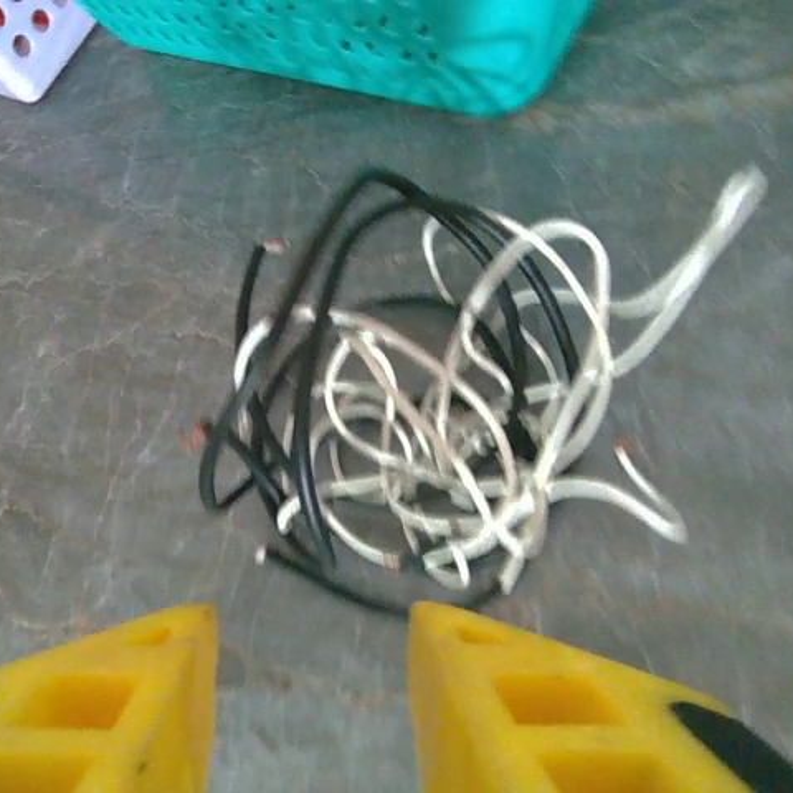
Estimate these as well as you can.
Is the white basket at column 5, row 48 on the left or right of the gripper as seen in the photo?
left
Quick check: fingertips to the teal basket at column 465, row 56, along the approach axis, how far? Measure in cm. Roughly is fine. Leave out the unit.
12
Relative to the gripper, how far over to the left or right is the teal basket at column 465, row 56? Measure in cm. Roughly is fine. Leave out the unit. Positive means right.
+4
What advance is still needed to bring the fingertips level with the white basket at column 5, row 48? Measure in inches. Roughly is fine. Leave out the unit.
10
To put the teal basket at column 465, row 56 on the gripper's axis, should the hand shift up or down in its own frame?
up
